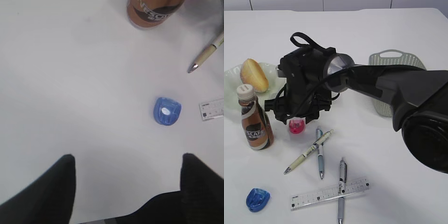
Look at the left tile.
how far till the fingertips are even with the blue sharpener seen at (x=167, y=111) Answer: 224 millimeters
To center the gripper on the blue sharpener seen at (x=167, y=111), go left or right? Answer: right
